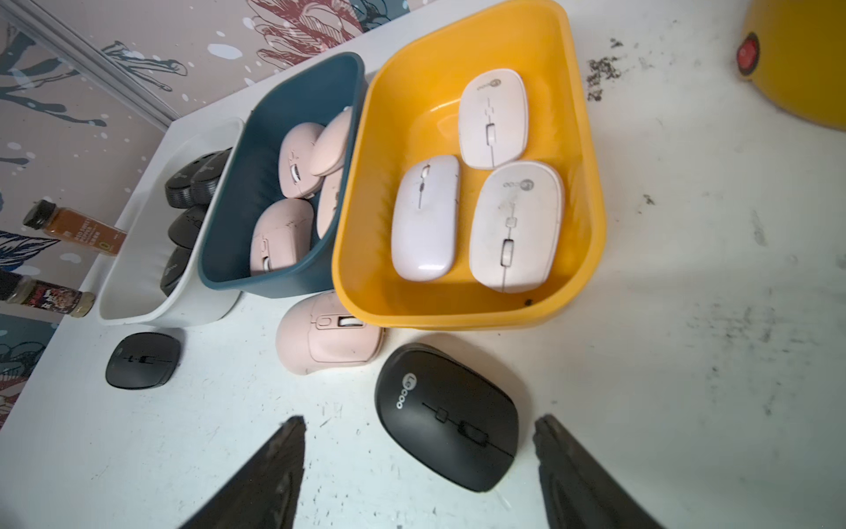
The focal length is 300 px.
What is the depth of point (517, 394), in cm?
18.7
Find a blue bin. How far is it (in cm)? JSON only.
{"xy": [330, 87], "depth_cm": 34.8}
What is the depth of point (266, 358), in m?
0.285
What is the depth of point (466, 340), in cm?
21.3
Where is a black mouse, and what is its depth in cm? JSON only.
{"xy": [145, 357], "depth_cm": 32.5}
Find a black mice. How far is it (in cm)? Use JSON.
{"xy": [447, 415], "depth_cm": 17.4}
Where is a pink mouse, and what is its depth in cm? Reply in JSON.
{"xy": [324, 338], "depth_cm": 22.2}
